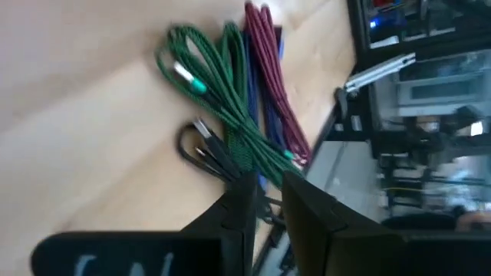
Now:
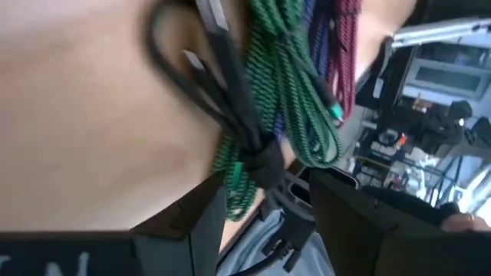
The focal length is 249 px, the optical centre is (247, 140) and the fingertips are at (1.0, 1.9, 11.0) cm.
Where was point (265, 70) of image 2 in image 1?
[240, 145]
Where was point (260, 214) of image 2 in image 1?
[271, 241]
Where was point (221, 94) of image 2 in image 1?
[218, 163]
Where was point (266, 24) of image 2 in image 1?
[231, 125]
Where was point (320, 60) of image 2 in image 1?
[275, 128]
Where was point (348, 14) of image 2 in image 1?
[280, 99]
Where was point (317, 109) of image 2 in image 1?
[275, 157]
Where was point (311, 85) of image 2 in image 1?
[266, 145]
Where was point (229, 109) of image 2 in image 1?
[224, 170]
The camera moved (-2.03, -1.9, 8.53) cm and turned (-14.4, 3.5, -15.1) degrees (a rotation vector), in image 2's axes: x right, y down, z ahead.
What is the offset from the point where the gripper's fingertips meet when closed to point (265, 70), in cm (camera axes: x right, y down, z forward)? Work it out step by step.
Match in image 1: (240, 145)
Lens distortion: small
Corrected for the turn = (240, 145) rotated by (14.4, -3.5, 15.1) degrees = (232, 78)
Parallax in x = 232 - 265 = -33 px
Pixels from centre = 232 - 247 = -15 px
Depth = (focal length · move right - pixels from centre · move ahead) / parallax = (249 · (-2.03) - (-15) · 8.53) / (-33) = (-505.47 - (-127.95)) / (-33) = -377.52 / (-33) = 11.4 cm
Right of the camera = (x - centre x) · depth / focal length = (265 - 247) · 11.4 / 249 = 0.8 cm
Down from the camera = (y - centre y) · depth / focal length = (70 - 140) · 11.4 / 249 = -3.2 cm
From the fingertips = (right, down, depth) - fingertips = (0.8, -3.2, 11.4) - (1.0, 1.9, 11.0) = (-0.2, -5.1, 0.4) cm
Would the fingertips close on that exact spot? no
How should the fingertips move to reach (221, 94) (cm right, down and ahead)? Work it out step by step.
Match in image 1: (218, 163)
Lens distortion: small
Corrected for the turn = (218, 163) rotated by (14.4, -3.5, 15.1) degrees = (205, 90)
Parallax in x = 205 - 221 = -16 px
Pixels from centre = 205 - 247 = -42 px
Depth = (focal length · move right - pixels from centre · move ahead) / parallax = (249 · (-2.03) - (-42) · 8.53) / (-16) = (-505.47 - (-358.26)) / (-16) = -147.21 / (-16) = 9.2 cm
Right of the camera = (x - centre x) · depth / focal length = (221 - 247) · 9.2 / 249 = -1.0 cm
Down from the camera = (y - centre y) · depth / focal length = (94 - 140) · 9.2 / 249 = -1.7 cm
From the fingertips = (right, down, depth) - fingertips = (-1.0, -1.7, 9.2) - (1.0, 1.9, 11.0) = (-2.0, -3.6, -1.8) cm
Would the fingertips close on that exact spot? no
